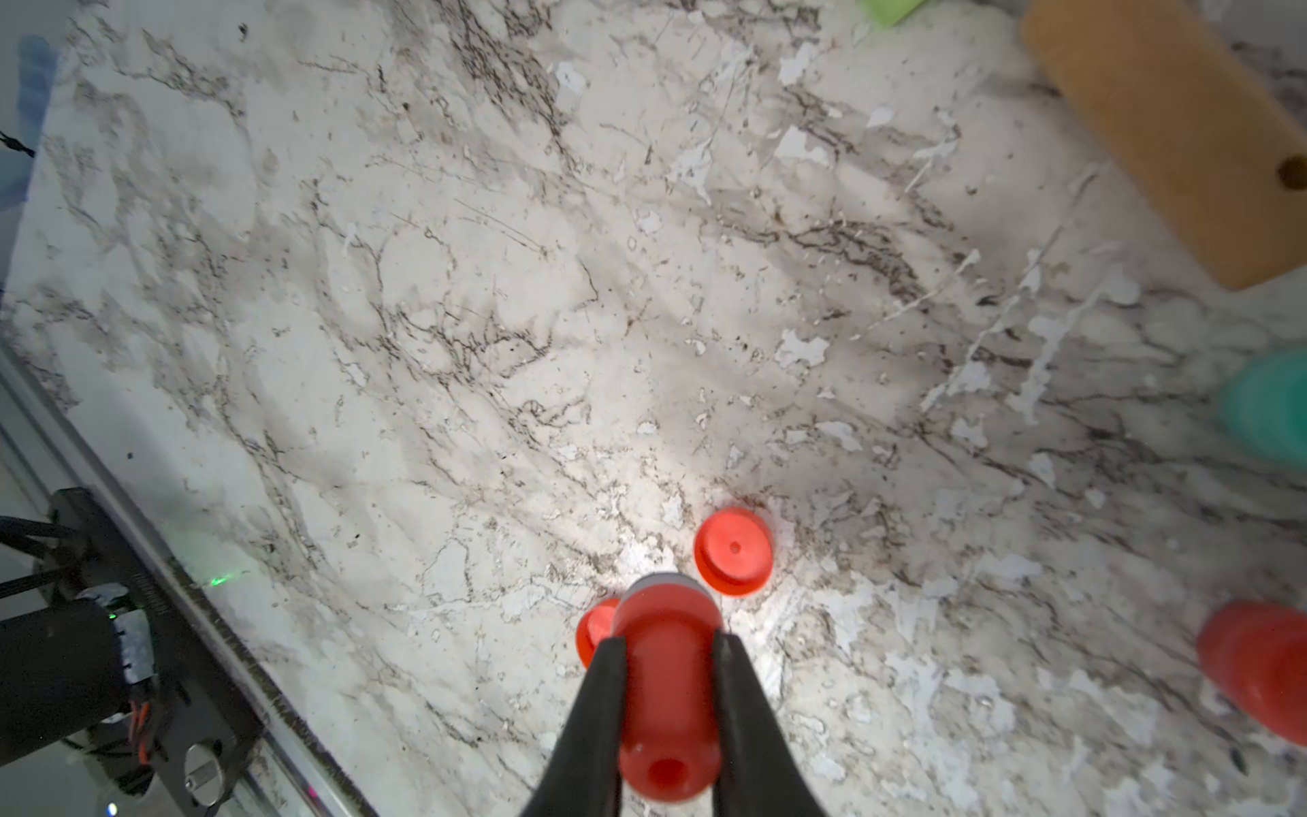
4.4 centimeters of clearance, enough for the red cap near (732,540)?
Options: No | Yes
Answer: Yes
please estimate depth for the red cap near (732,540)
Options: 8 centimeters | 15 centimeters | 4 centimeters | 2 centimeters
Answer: 15 centimeters
